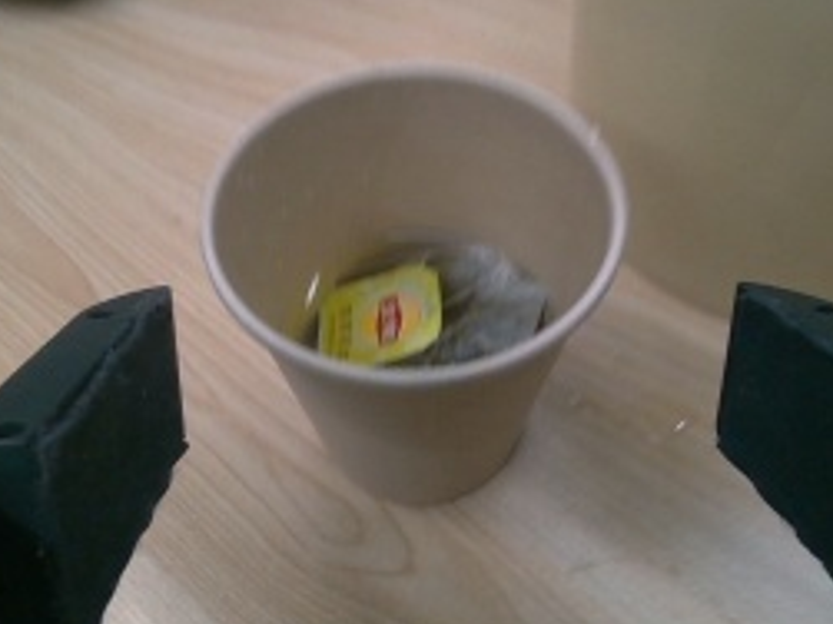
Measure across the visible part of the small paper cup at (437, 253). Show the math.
Actual size ~ 7.1 cm
Opposite edges: (279, 365), (599, 140)
Size in the image = sqrt((599 - 279)**2 + (365 - 140)**2) = 391 px
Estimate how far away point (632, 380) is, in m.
0.194
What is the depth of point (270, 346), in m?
0.114
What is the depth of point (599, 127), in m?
0.201
